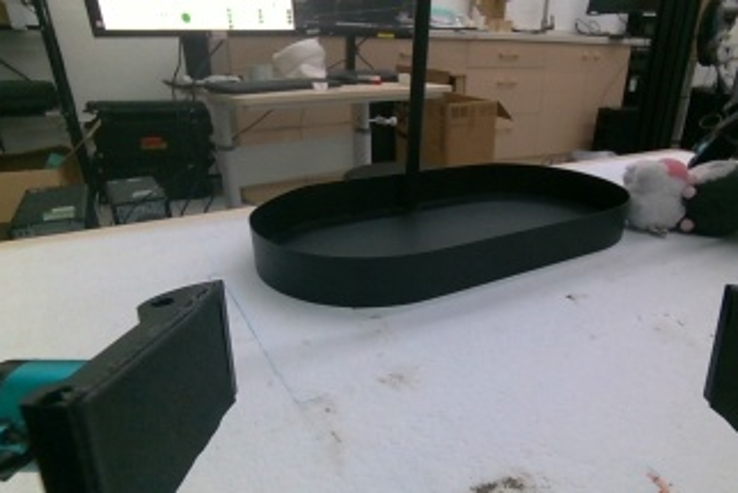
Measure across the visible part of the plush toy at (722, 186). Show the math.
True size ≈ 5.6 cm
Edges: (719, 234), (724, 160)
Size in pixels = √((724 − 719)² + (234 − 160)²) = 74 px
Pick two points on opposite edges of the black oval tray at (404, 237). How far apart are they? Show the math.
True size ≈ 25.8 cm
Edges: (254, 258), (627, 209)
Size in pixels = √((627 − 254)² + (258 − 209)²) = 376 px
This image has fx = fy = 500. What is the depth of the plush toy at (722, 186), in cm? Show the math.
Distance = focal length × true size ÷ size in pixels = 500 × 5.6 ÷ 74 = 37.8 cm
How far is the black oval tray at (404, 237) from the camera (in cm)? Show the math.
Distance = focal length × true size ÷ size in pixels = 500 × 25.8 ÷ 376 = 34.3 cm
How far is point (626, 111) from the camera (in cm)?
288.6
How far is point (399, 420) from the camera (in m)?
0.20
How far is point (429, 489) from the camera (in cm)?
16.5
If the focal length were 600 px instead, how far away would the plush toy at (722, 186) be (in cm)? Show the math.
Distance = focal length × true size ÷ size in pixels = 600 × 5.6 ÷ 74 = 45.4 cm
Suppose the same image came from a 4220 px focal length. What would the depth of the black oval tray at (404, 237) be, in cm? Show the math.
Distance = focal length × true size ÷ size in pixels = 4220 × 25.8 ÷ 376 = 289.6 cm
